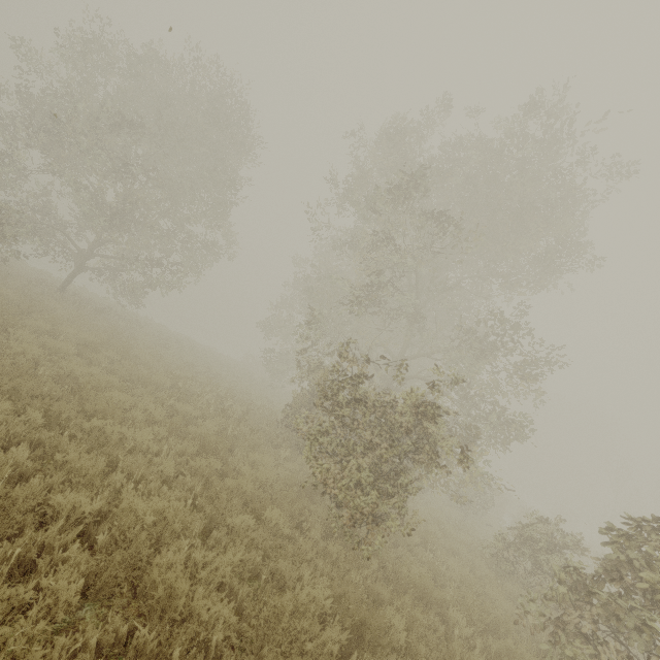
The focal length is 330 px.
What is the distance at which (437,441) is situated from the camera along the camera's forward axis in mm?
6430

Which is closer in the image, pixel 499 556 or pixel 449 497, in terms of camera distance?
pixel 499 556

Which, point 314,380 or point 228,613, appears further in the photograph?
point 314,380

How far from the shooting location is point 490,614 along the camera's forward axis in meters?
6.44

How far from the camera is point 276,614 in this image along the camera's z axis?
3.70 m

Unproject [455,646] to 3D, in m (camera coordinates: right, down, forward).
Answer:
(1.73, 4.37, 4.56)

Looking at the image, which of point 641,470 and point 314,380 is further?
point 641,470

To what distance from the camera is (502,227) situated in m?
14.1

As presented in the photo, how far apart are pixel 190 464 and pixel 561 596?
7.05m

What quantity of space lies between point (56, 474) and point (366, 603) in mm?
4892

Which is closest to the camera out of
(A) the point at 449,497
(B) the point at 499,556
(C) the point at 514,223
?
(B) the point at 499,556

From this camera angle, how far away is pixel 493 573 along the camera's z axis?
866 cm

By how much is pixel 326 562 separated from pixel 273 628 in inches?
76.7

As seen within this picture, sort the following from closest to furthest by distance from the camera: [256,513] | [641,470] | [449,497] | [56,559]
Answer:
[56,559] → [256,513] → [449,497] → [641,470]

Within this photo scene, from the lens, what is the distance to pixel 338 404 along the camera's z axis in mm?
7320

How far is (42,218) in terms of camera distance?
18.0 m

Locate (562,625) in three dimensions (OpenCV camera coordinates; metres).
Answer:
(4.05, 5.14, 5.74)

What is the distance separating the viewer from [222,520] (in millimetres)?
5367

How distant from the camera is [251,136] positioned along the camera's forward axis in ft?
62.4

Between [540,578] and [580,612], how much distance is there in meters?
4.18

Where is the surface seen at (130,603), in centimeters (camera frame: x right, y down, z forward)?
(-210, 288, 347)
